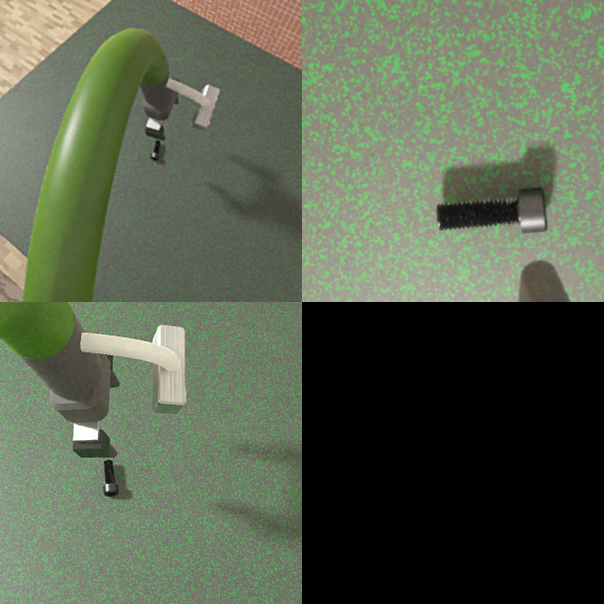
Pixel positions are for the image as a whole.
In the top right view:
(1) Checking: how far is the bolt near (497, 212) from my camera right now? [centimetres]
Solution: 22.5 cm.
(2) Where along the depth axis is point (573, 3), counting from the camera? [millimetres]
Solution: 217 mm.
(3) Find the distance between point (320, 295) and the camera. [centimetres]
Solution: 25.8 cm.
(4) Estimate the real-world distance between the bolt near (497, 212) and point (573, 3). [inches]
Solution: 3.4 in.
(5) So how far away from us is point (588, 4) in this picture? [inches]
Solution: 8.5 in.
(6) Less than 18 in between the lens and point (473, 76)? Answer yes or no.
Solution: Yes.
